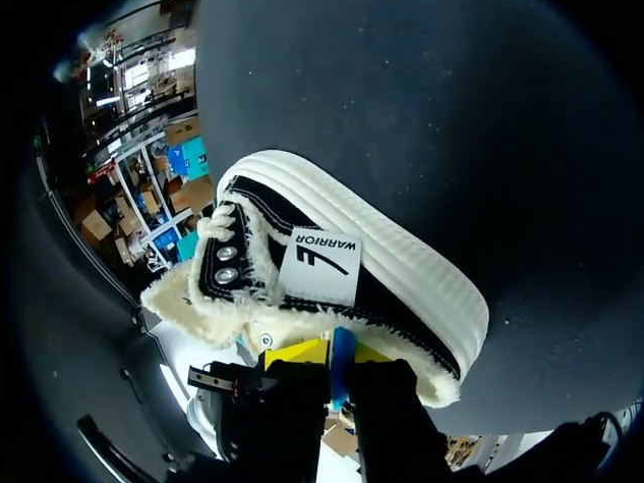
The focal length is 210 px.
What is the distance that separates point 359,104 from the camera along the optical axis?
9.2cm

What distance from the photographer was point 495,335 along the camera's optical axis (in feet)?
0.27

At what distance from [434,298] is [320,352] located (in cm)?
5.7

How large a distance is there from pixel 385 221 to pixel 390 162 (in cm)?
3.3

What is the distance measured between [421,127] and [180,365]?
3.68m

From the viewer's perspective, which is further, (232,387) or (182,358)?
(182,358)

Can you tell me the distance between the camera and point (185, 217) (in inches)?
96.20

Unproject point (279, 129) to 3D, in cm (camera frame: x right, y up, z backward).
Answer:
(-3.5, 9.0, -15.4)

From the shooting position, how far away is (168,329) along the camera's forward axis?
2.58 meters

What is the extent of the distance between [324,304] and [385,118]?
89 millimetres

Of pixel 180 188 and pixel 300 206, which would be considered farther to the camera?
pixel 180 188

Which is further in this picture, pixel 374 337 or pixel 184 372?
pixel 184 372

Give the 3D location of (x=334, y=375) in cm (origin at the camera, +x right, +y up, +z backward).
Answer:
(0.5, -5.8, -7.9)

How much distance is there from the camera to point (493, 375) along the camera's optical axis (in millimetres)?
90

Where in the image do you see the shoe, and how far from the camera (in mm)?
(404, 272), 90 mm

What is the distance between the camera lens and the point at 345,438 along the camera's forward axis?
1111mm

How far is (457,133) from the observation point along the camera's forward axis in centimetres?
6.5

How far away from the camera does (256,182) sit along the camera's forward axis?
0.14 metres
